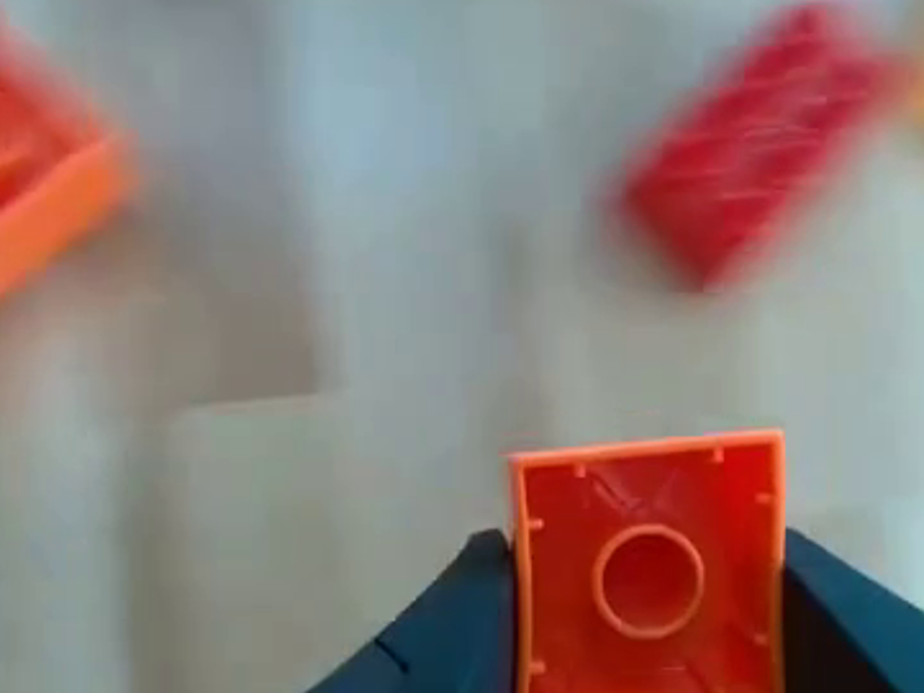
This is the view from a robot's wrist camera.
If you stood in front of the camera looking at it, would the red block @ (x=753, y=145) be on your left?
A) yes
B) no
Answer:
A)
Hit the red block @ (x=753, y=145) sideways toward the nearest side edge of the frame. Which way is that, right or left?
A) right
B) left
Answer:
A)
